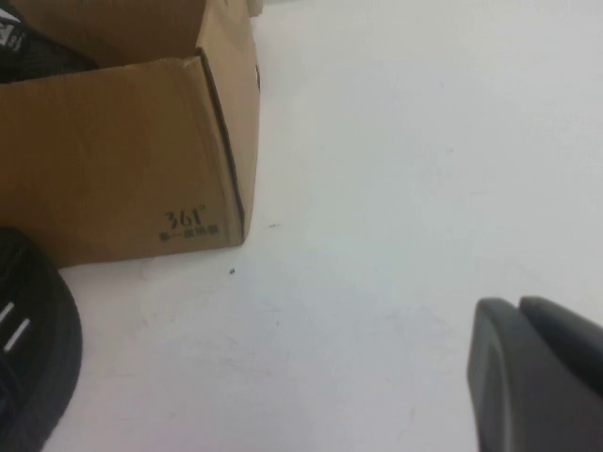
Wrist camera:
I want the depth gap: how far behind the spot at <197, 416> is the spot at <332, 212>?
10.8 cm
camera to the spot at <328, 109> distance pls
49.2 cm
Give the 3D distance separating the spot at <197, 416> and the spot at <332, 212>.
16.5 cm
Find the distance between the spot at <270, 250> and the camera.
35.9 cm
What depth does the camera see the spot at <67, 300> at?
32.1 cm
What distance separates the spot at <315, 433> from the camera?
25.9 cm
